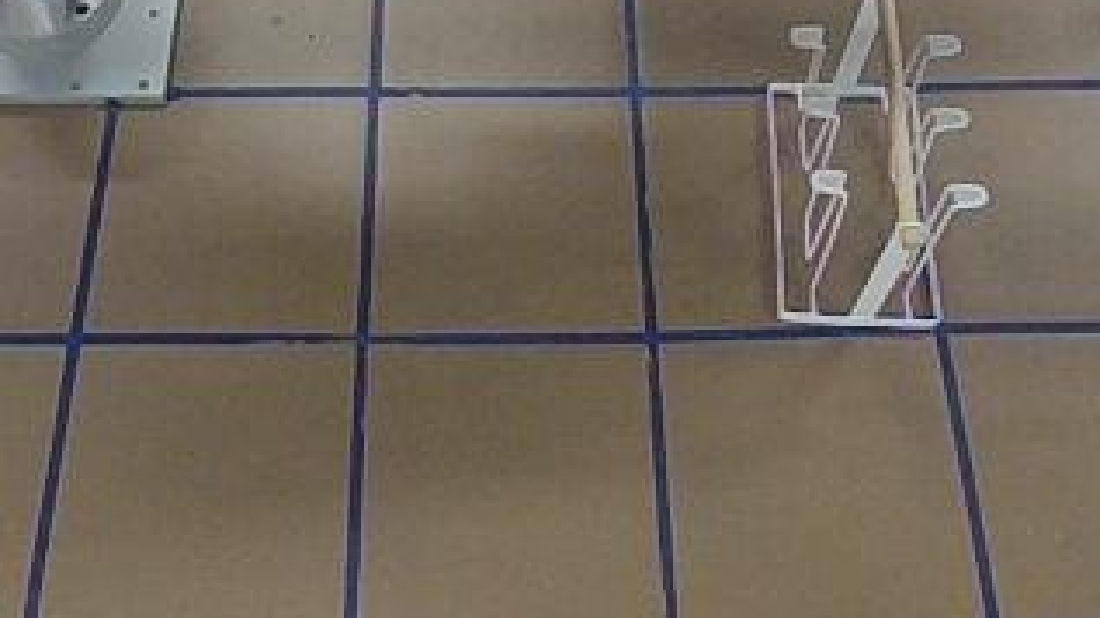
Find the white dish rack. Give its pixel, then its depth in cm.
(865, 220), 110.7 cm
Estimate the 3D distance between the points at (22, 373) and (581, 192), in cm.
49.1
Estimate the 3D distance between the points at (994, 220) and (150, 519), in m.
0.744
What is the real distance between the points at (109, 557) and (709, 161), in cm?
59.5
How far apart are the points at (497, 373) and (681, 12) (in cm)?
40.0
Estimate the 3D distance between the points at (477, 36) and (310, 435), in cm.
40.8
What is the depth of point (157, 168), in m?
1.143
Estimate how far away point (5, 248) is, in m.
1.101
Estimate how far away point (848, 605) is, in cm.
95.3
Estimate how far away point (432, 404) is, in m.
1.035
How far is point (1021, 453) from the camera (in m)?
1.007
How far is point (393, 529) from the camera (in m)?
0.985
